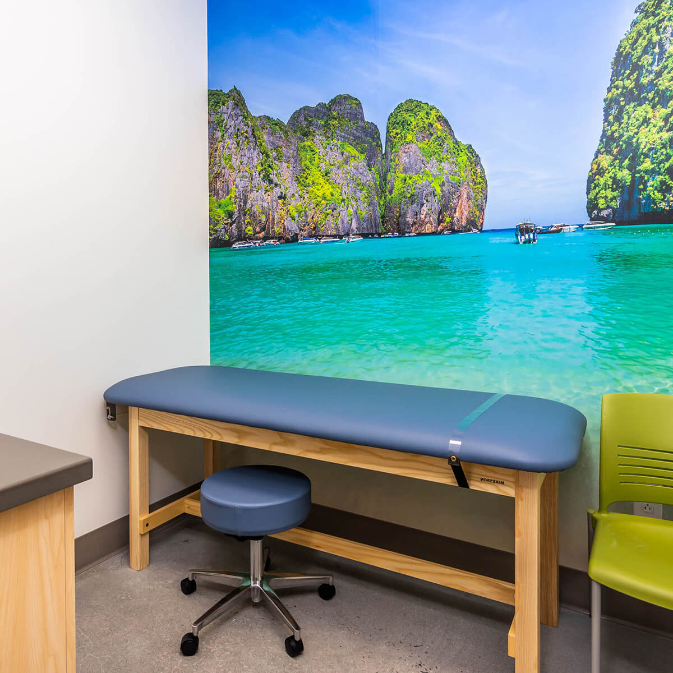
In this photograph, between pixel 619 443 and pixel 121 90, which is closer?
pixel 619 443

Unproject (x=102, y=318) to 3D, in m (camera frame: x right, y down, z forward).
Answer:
(-1.06, -0.08, 2.29)

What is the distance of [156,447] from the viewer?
2.63m

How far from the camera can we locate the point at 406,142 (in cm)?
238

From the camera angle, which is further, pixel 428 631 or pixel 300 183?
pixel 300 183

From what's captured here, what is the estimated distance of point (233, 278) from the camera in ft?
9.29

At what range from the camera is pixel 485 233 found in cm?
228

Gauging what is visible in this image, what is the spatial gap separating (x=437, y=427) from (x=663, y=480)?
2.70 feet

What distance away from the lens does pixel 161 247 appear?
256 centimetres

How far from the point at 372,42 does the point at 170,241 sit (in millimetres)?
1376

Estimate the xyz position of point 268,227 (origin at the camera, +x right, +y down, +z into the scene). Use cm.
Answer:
(-38, -60, 279)

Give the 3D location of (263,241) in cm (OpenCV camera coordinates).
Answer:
(-40, -53, 280)

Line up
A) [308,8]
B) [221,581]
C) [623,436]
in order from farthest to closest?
[308,8]
[221,581]
[623,436]

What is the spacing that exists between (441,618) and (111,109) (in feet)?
8.42

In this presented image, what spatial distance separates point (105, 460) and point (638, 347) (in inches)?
91.4

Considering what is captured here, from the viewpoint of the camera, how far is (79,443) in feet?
7.32

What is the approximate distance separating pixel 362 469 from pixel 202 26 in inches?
98.5

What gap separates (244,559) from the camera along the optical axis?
2.38 metres

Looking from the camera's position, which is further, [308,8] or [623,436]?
[308,8]

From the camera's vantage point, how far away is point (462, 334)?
7.32ft

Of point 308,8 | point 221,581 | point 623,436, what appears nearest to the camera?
point 623,436

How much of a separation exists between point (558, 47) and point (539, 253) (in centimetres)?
79

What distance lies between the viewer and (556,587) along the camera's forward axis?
189 cm
